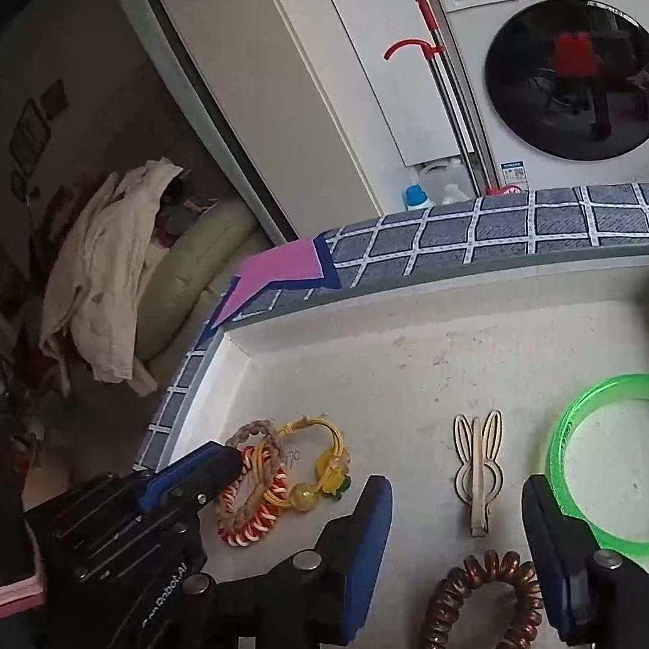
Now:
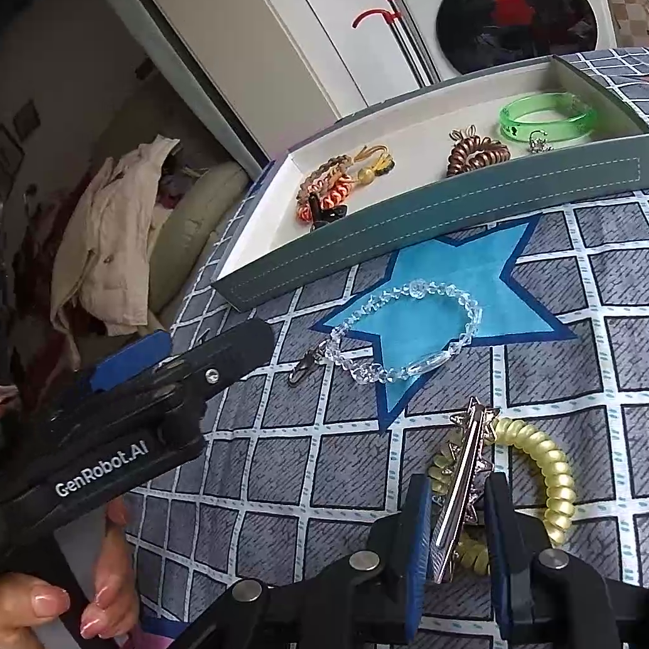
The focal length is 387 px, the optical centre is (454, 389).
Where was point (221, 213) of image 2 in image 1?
[214, 271]
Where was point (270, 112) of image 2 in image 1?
[280, 153]
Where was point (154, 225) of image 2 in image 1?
[147, 264]
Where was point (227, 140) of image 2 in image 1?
[234, 175]
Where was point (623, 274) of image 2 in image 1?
out of view
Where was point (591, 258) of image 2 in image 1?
out of view
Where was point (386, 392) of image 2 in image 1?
out of view
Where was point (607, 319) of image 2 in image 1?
out of view
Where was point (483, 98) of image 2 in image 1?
[529, 305]
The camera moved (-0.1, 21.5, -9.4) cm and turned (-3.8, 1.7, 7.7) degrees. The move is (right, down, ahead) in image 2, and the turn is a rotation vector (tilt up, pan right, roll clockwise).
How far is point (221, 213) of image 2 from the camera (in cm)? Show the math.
Match in image 1: (214, 271)
Lens distortion: too large to triangulate
Estimated depth ~ 83.2 cm
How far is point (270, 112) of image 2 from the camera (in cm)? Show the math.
Match in image 1: (280, 153)
Lens distortion: too large to triangulate
Estimated depth ~ 76.5 cm
